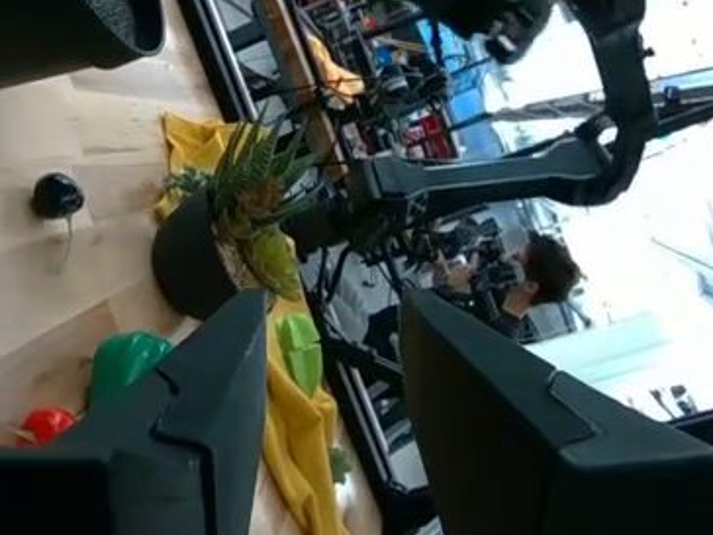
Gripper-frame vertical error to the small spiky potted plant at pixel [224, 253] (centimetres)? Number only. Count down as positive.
11.3
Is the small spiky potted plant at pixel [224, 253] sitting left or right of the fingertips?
left
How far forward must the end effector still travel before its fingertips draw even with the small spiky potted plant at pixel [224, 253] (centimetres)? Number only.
28.6
